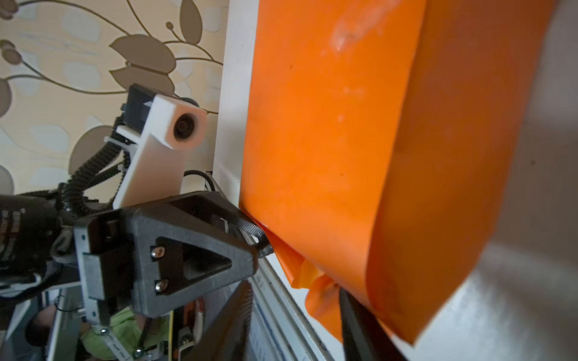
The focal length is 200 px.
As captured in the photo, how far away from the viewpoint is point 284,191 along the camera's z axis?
0.10 metres

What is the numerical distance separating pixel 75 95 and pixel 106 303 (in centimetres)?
59.8

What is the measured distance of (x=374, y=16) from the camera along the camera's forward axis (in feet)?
0.20

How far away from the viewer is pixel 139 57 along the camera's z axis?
529 mm

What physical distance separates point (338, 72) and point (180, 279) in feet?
0.53

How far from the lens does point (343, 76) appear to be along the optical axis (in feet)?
0.24

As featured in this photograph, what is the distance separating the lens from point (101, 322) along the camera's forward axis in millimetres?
128

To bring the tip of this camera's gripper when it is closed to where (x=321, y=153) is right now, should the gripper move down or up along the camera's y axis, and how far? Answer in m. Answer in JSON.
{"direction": "up", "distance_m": 0.059}

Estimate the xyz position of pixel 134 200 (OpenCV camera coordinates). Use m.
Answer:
(-0.119, 0.017, 0.149)

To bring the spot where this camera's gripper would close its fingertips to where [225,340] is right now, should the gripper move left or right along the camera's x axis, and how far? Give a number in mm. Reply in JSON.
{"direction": "left", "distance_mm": 21}

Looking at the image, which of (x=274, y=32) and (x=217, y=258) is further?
(x=217, y=258)

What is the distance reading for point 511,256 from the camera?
0.299 feet

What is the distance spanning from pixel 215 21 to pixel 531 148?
742 millimetres

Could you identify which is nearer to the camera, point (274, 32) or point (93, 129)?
point (274, 32)

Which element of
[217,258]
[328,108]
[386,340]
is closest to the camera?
[386,340]

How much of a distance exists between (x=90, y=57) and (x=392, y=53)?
711 mm

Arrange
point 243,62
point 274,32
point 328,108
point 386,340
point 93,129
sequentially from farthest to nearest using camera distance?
point 93,129 > point 243,62 > point 274,32 > point 328,108 > point 386,340

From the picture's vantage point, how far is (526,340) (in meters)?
0.09

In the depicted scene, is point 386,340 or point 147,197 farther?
point 147,197

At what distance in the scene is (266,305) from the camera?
0.28m

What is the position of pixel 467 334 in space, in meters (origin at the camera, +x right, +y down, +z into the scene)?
(0.087, 0.075, 0.102)

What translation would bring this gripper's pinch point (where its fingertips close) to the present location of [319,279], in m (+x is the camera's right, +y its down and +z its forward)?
(0.014, 0.005, 0.020)

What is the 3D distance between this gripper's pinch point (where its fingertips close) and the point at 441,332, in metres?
0.09

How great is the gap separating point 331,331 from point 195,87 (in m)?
0.70

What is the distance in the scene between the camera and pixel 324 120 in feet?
0.27

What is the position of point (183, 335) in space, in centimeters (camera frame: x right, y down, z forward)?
(-34.9, 46.0, 62.2)
